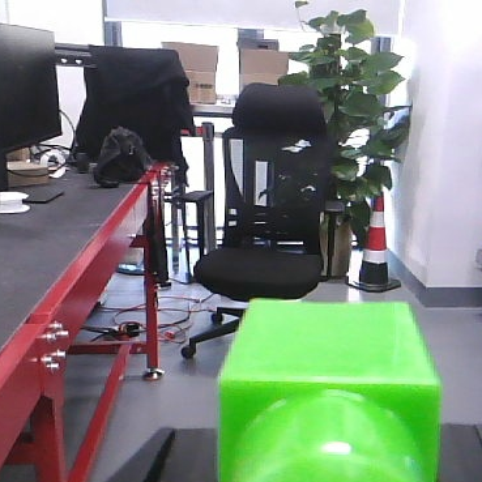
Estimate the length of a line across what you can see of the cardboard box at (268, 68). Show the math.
Physical size ≈ 23.8 cm
Edges: (241, 68), (288, 68)
Size in pixels = 288 - 241 = 47 px
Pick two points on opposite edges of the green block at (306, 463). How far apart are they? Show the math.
Physical size ≈ 2.9 cm
Edges: (220, 463), (436, 463)
Size in pixels = 436 - 220 = 216 px
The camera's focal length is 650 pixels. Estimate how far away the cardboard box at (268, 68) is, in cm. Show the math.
Distance = focal length · physical size / size in pixels = 650 · 23.8 / 47 = 329.1 cm
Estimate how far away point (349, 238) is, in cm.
351.7
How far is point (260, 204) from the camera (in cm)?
272.8
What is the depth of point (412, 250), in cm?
339.0
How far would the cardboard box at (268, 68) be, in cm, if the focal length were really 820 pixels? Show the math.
Distance = focal length · physical size / size in pixels = 820 · 23.8 / 47 = 415.2 cm
